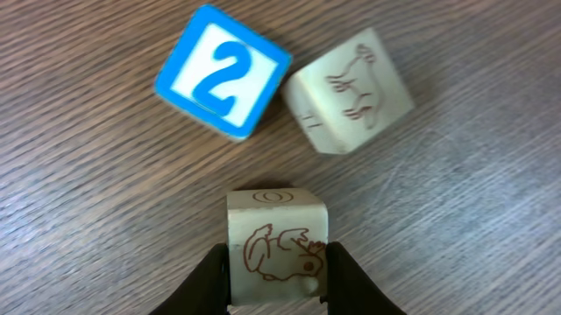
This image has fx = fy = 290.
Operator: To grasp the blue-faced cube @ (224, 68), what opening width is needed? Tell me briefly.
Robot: 30 mm wide.
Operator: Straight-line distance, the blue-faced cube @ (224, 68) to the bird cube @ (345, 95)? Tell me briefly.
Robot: Around 37 mm.
